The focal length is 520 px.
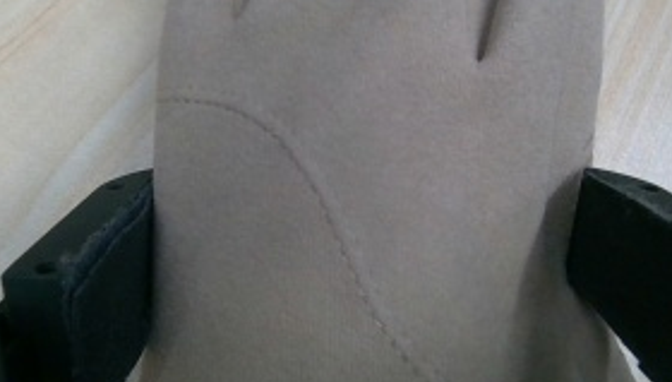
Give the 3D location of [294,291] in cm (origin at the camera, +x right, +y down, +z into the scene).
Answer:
(-0.7, 1.5, 8.1)

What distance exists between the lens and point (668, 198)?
0.078 meters

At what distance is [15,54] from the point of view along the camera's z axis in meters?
0.117

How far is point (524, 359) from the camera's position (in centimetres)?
8.3

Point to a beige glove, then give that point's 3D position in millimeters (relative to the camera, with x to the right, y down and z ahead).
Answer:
[370,193], at (6, 0, 86)

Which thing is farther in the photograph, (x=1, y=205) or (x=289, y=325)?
(x=1, y=205)

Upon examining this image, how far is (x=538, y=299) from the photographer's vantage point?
0.088 m

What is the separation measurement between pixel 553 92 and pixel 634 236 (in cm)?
3.1

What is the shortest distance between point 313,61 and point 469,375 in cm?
5.9

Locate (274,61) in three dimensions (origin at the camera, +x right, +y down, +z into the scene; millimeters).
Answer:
(-11, -24, 94)

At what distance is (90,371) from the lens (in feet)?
0.213

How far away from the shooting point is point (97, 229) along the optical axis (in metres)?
0.070

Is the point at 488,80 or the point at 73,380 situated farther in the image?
the point at 488,80

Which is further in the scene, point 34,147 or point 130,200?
point 34,147

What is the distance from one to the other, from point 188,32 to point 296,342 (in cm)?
6.0

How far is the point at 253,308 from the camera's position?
0.081m

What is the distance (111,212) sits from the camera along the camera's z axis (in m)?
0.075
